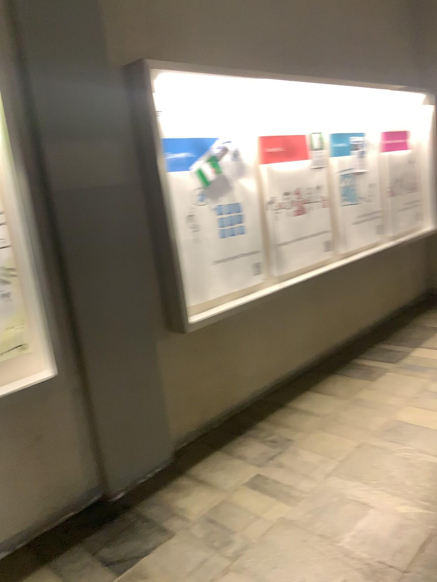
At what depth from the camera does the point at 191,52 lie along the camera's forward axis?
2.93 metres

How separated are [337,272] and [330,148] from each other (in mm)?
994

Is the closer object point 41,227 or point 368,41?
point 41,227

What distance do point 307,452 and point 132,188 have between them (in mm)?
1734

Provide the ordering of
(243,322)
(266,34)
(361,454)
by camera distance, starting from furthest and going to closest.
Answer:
(266,34), (243,322), (361,454)

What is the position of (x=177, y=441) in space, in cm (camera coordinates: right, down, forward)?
(-24, 94, 292)

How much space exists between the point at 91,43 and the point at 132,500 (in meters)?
2.32

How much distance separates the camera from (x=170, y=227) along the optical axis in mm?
2668

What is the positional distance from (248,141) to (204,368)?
4.95ft

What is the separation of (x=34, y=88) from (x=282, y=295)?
215 centimetres

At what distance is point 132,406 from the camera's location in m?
2.64

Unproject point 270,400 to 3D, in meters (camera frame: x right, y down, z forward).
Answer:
(0.38, 0.81, 3.42)

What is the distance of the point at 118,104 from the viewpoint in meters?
2.44

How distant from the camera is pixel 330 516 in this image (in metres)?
2.20

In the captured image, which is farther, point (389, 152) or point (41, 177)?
point (389, 152)

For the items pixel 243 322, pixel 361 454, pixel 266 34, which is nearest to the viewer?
pixel 361 454

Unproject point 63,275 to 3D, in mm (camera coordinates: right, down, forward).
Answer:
(-731, -45, 2312)

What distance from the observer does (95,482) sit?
2.54 meters

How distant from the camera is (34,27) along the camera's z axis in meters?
2.05

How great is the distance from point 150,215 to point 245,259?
35.2 inches

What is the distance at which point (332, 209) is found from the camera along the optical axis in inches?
153

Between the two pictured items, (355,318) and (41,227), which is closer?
(41,227)

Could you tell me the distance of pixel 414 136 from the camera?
4.42 m
